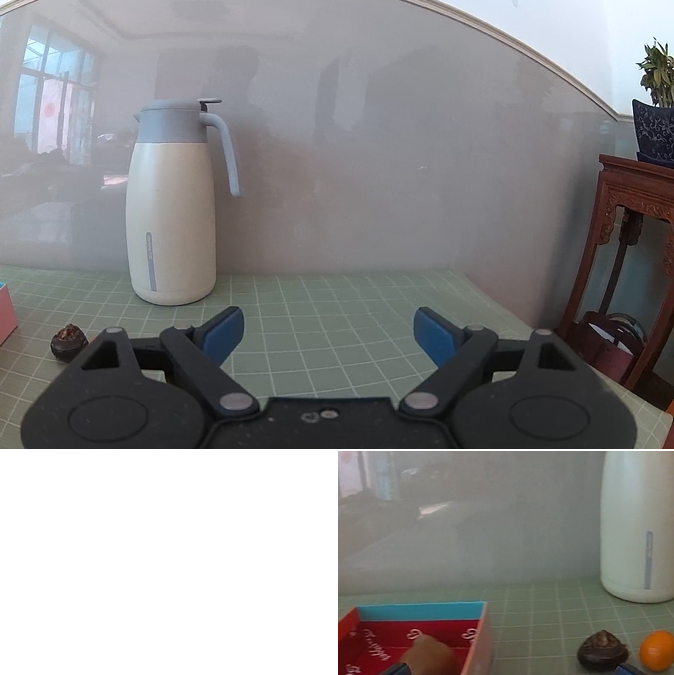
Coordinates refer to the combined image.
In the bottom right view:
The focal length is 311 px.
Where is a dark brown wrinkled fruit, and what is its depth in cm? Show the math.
Position in the image: (603, 650)
Edges: (586, 669), (618, 638)
Apparent size = √((618 − 586)² + (669 − 638)²) = 45 px
True size ≈ 4.2 cm
Distance = focal length × true size ÷ apparent size = 311 × 4.2 ÷ 45 = 29.0 cm
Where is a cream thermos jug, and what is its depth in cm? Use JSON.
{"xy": [644, 507], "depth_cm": 34.6}
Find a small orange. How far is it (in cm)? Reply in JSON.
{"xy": [659, 650], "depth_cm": 25.0}
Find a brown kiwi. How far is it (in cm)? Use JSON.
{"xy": [429, 663], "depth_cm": 25.8}
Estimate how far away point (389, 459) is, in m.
0.465
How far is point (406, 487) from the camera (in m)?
0.482
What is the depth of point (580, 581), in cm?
48.4
